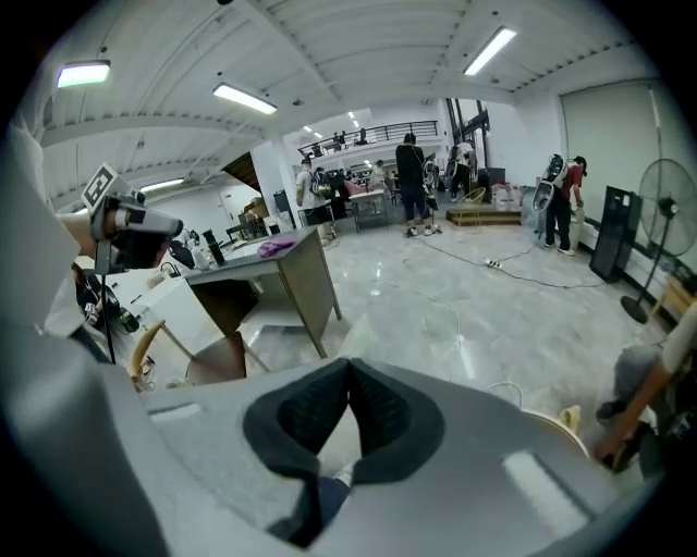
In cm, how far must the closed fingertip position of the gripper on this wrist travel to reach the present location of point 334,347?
109.3

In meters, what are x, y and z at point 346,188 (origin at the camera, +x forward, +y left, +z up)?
(3.830, 0.024, 2.256)

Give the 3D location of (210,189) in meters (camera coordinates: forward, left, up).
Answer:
(4.290, 4.762, 3.071)

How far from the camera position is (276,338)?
127.7 cm

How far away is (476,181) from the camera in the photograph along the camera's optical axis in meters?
3.444

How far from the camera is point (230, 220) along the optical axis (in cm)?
517.0

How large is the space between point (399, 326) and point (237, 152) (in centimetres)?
540.8

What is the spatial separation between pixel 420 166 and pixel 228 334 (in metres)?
3.178

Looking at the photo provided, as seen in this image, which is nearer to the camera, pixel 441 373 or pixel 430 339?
pixel 441 373

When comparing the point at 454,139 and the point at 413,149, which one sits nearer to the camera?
the point at 413,149

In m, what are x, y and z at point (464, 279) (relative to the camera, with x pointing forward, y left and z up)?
(1.431, -1.162, -0.011)

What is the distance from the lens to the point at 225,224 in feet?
16.472

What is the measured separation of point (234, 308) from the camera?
113.2 cm

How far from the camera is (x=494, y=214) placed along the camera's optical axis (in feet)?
8.797

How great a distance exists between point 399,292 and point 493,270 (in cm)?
111.0

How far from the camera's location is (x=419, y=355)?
0.909 metres

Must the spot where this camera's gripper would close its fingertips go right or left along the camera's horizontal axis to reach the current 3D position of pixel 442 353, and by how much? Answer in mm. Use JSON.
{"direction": "right", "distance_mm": 591}

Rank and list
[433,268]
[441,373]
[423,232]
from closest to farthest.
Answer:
[441,373]
[433,268]
[423,232]

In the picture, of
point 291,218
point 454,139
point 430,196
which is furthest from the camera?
point 454,139

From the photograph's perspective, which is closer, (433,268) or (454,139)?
(433,268)

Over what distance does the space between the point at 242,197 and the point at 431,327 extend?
24.408 ft

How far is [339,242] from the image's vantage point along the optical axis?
3265mm

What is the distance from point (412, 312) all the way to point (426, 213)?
7.060 feet

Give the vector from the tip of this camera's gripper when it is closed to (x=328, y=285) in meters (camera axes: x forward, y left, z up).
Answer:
(1.023, 0.128, 0.000)

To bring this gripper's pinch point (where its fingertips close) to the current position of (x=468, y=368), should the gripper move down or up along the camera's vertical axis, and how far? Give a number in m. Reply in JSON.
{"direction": "down", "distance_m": 0.463}

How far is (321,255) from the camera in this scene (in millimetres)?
1058

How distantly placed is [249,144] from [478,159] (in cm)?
724.0
